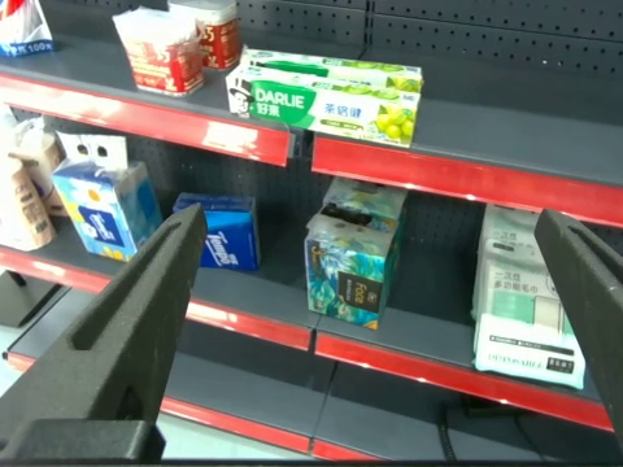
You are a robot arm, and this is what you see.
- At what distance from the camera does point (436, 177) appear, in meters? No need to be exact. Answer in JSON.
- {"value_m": 0.47}
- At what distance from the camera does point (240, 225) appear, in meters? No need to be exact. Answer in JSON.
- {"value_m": 0.80}
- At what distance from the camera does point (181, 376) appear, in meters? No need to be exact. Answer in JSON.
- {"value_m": 1.12}
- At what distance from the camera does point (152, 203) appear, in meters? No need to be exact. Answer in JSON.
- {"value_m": 0.88}
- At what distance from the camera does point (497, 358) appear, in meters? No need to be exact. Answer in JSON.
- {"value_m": 0.68}
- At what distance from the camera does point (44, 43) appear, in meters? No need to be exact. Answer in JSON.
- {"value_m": 0.66}
